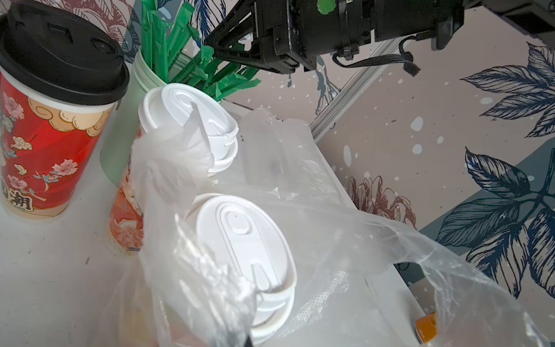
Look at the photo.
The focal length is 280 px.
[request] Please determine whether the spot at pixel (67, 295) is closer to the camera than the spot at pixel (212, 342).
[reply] No
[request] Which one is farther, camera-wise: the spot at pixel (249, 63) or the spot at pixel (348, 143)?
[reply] The spot at pixel (348, 143)
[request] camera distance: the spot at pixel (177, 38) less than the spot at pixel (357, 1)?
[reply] No
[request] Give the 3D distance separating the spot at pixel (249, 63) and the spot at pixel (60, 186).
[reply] 203 millimetres
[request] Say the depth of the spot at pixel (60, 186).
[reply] 223 millimetres
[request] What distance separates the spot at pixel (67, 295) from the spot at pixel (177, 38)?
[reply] 285 millimetres
